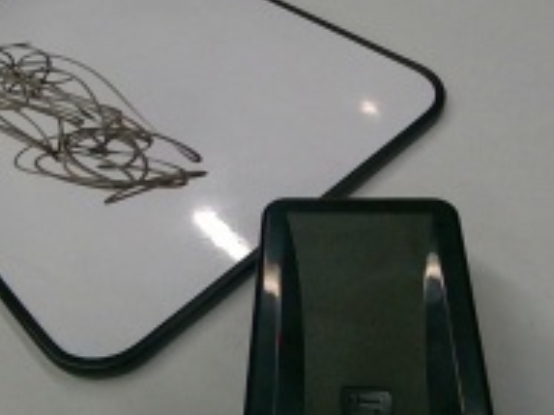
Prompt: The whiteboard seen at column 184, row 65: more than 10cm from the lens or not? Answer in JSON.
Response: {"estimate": true}

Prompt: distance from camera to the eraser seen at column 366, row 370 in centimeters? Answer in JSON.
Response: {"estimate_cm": 13}

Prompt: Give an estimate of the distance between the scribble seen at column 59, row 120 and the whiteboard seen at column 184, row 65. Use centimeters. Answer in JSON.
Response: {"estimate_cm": 5}

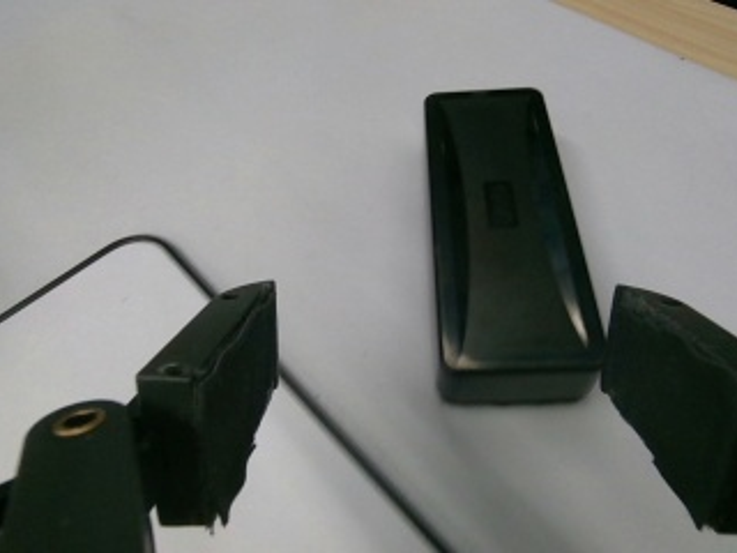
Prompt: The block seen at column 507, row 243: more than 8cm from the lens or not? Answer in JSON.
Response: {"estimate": true}

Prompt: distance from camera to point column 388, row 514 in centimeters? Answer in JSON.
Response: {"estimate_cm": 14}

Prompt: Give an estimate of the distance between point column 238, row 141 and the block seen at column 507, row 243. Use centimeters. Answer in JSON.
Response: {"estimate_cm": 14}

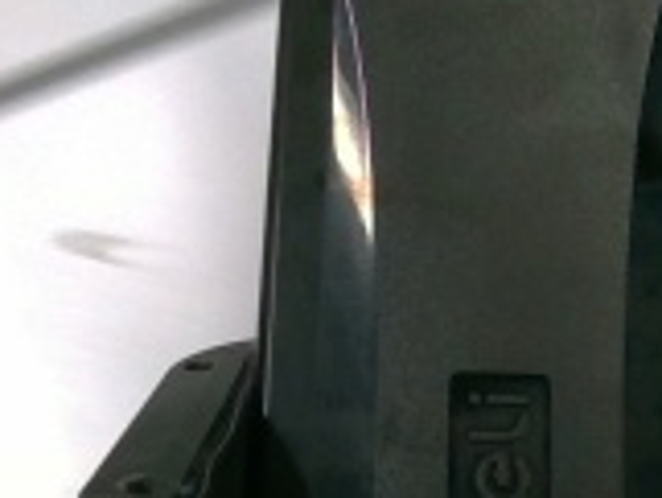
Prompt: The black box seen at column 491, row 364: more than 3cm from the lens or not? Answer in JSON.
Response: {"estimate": true}

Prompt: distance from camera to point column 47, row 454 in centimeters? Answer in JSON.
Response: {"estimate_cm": 11}

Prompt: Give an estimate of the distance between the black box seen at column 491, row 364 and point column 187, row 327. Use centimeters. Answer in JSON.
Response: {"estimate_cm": 5}

